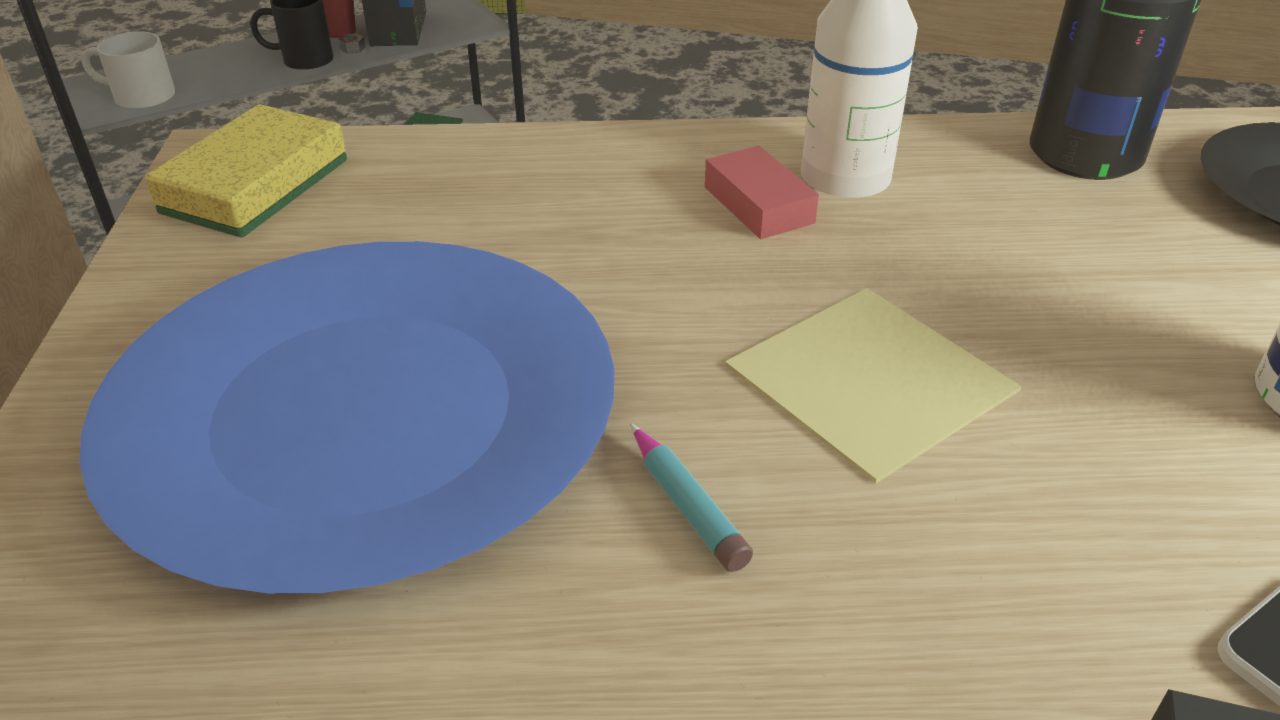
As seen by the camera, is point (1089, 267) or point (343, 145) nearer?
point (1089, 267)

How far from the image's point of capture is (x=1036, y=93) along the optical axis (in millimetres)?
2867

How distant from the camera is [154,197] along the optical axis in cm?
66.9

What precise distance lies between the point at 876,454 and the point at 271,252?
38.0 cm

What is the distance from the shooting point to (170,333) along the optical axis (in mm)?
559

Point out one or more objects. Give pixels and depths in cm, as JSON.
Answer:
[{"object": "plate", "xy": [347, 417], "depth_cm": 52.7}, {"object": "sponge", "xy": [247, 170], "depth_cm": 66.5}]

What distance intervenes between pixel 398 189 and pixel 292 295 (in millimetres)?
138

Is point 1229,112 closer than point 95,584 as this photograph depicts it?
No

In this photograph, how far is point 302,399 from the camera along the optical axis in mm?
537

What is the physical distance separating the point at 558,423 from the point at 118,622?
206 millimetres

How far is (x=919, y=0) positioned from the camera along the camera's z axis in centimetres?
298.5

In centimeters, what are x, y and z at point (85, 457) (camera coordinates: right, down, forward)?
(-25.4, 4.5, 48.6)

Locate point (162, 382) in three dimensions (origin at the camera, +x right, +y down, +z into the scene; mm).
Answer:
(-240, 11, 535)

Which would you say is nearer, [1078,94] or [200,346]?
[200,346]

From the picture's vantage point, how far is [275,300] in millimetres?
588

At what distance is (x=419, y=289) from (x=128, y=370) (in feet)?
0.507

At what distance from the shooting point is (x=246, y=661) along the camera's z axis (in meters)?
0.424

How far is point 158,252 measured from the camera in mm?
645
